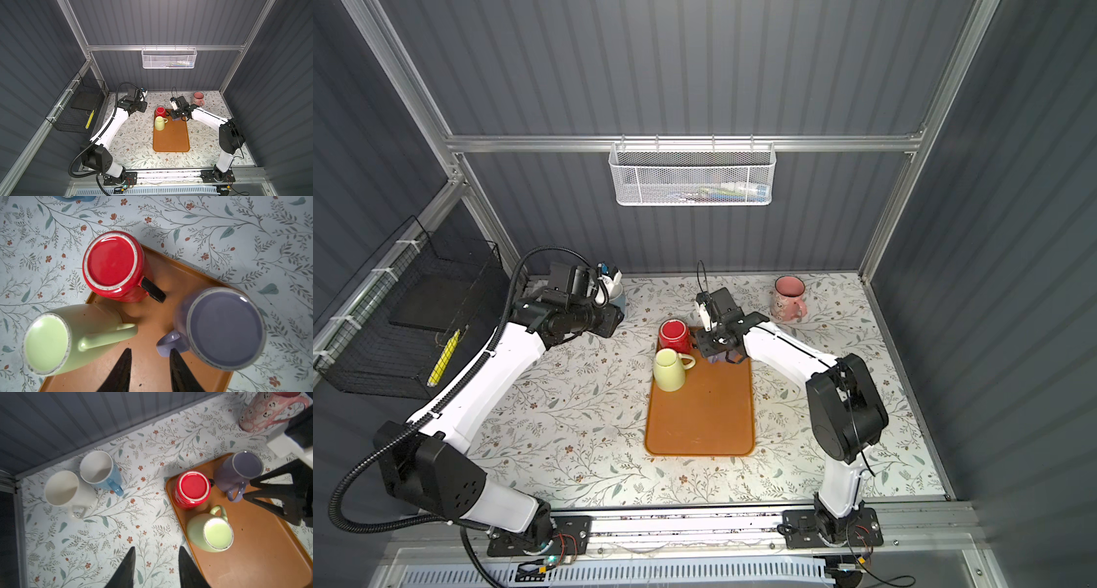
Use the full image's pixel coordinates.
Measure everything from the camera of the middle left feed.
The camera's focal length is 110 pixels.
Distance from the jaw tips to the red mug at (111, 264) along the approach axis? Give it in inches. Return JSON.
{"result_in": 3.0}
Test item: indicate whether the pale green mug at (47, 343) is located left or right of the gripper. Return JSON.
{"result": "left"}
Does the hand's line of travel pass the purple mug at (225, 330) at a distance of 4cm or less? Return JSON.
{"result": false}
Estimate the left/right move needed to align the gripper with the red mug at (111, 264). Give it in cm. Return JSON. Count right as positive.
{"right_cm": -4.7}
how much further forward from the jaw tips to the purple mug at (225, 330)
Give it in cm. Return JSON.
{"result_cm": 1.9}
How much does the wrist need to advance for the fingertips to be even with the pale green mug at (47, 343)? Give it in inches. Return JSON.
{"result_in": 0.7}
